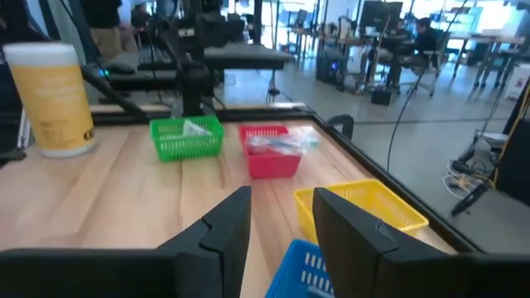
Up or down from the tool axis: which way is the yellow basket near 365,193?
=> Down.
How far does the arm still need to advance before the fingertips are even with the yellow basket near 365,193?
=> 0.287 m.
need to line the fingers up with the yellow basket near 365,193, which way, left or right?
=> Right.
